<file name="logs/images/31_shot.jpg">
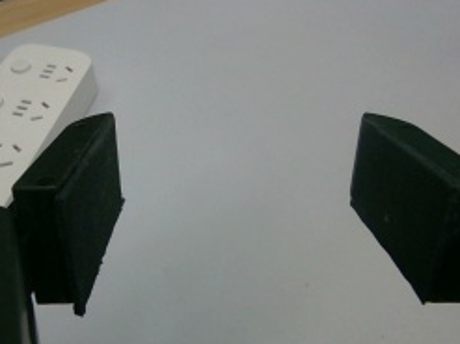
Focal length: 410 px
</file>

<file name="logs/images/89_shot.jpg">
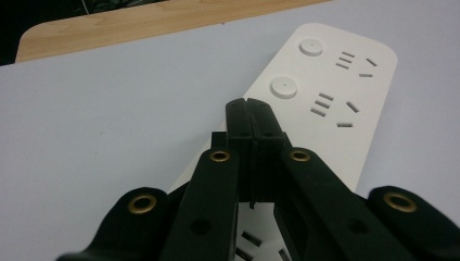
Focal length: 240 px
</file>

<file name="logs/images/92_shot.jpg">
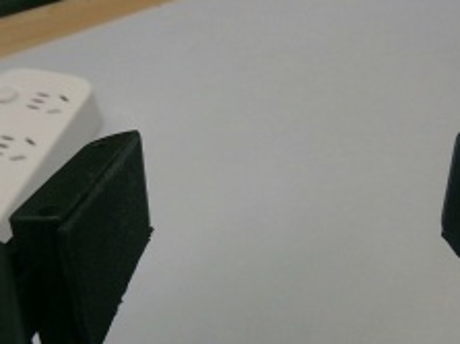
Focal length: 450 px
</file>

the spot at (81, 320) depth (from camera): 0.08 m
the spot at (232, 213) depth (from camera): 0.28 m
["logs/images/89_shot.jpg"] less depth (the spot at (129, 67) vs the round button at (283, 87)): the round button at (283, 87)
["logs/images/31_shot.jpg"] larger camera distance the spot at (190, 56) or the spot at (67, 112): the spot at (190, 56)
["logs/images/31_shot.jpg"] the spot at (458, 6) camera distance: 0.49 m
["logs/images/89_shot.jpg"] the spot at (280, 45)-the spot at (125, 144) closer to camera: the spot at (125, 144)
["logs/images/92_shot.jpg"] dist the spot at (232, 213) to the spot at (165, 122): 0.10 m
